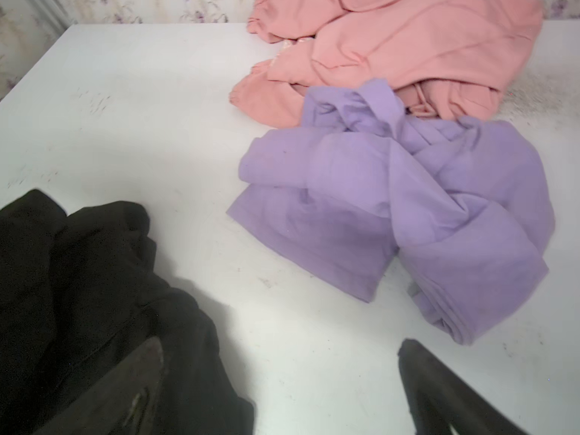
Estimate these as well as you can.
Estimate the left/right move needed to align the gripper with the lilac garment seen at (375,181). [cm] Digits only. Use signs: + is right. +9.7
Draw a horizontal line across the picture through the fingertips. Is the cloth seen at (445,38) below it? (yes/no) No.
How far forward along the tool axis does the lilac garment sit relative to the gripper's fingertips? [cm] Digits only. 16.5
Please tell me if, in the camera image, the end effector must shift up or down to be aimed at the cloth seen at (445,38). up
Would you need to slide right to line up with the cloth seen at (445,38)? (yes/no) Yes.
